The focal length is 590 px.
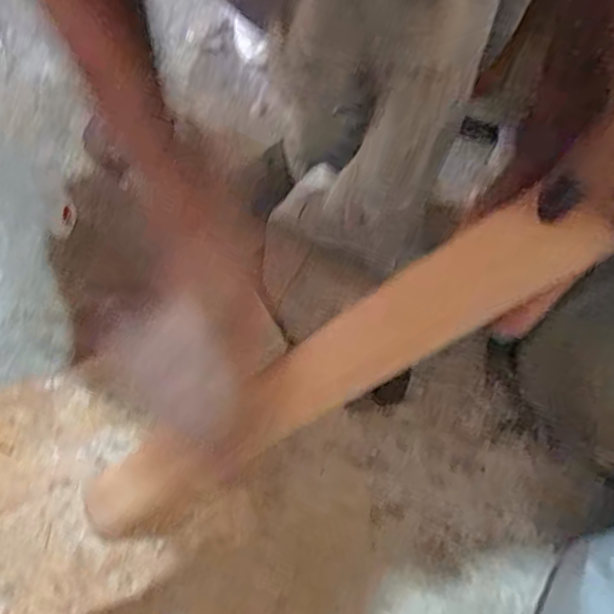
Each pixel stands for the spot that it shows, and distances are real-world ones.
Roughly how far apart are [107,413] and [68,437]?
0.034 meters

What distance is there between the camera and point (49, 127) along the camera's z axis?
0.585 metres

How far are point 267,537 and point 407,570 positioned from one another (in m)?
0.120

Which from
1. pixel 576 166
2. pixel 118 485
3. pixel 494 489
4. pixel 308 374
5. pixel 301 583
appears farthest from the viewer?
pixel 494 489

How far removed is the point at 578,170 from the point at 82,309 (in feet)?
1.335

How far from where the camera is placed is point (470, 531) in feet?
1.715

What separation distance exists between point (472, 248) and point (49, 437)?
303 millimetres

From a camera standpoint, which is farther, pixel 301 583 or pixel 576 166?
pixel 301 583

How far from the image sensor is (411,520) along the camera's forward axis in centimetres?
51.6

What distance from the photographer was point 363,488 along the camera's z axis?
519 millimetres

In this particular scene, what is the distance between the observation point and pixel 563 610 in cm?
45.7

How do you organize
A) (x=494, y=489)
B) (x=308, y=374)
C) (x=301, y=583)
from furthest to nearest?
(x=494, y=489), (x=301, y=583), (x=308, y=374)

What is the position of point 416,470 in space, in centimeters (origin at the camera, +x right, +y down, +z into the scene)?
(8.9, 14.9, 53.4)

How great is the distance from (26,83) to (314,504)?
1.678ft

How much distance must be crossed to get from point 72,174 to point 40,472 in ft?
1.025

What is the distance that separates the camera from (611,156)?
264 millimetres

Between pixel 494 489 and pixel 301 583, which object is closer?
pixel 301 583

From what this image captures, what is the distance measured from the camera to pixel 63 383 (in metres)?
0.412

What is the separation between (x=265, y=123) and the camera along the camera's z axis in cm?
63.0

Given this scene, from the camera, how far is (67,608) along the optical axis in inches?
13.99

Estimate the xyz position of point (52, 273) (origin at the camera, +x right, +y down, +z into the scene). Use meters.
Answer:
(-0.244, -0.030, 0.530)

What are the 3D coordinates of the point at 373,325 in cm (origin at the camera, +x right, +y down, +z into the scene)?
(2.8, 1.3, 30.4)

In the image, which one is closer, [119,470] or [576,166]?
[576,166]
